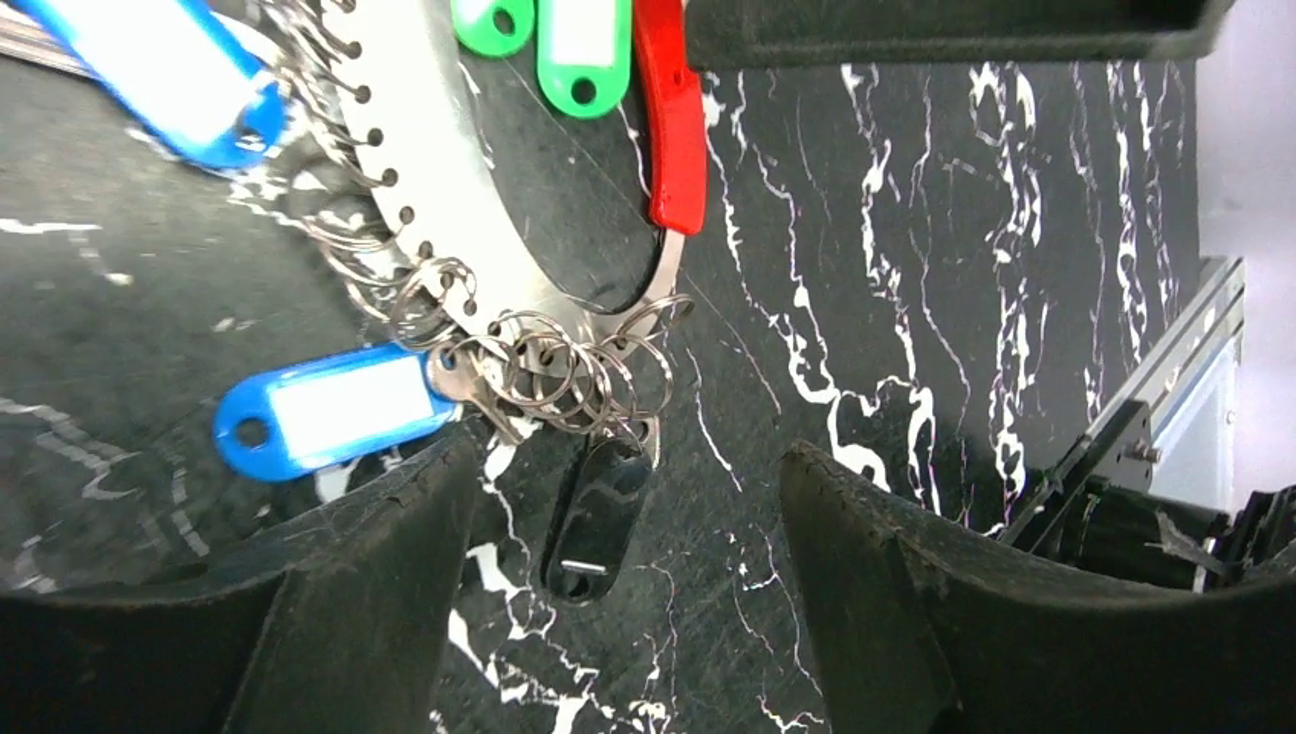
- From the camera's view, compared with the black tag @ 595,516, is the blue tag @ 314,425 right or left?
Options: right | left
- left
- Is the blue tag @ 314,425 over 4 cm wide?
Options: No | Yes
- No
